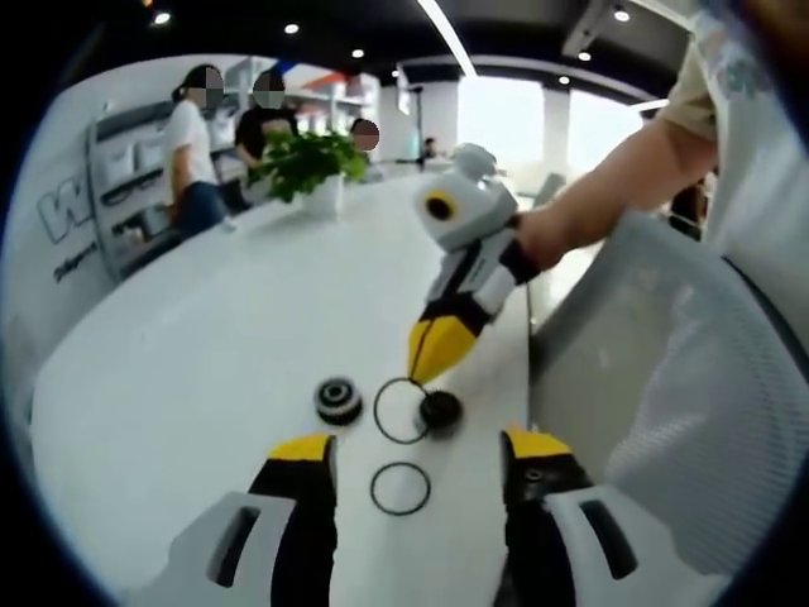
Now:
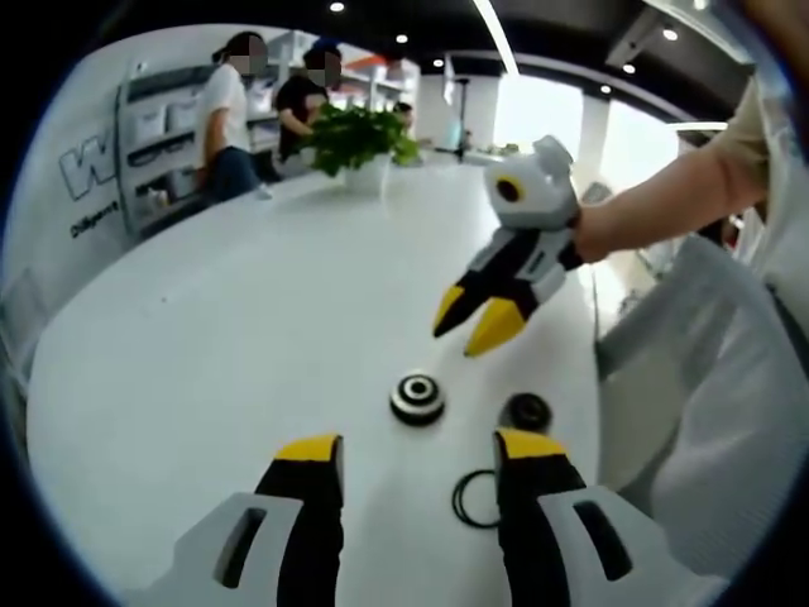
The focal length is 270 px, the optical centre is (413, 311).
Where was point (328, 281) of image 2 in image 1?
[277, 305]
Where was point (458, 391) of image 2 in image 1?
[378, 393]
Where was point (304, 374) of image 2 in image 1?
[252, 388]
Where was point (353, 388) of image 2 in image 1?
[289, 397]
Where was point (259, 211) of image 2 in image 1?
[228, 242]
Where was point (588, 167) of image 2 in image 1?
[554, 159]
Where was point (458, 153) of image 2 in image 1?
[419, 162]
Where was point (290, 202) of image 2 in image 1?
[255, 231]
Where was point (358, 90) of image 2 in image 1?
[319, 109]
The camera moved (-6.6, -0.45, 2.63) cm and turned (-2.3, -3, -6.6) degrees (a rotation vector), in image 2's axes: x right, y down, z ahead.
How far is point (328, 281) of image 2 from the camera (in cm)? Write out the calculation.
Same point in image 1: (277, 305)
Lens distortion: too large to triangulate
Estimated depth ≈ 35.1 cm
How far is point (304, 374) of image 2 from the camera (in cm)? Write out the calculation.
Same point in image 1: (252, 388)
Lens distortion: too large to triangulate
Estimated depth ≈ 22.4 cm
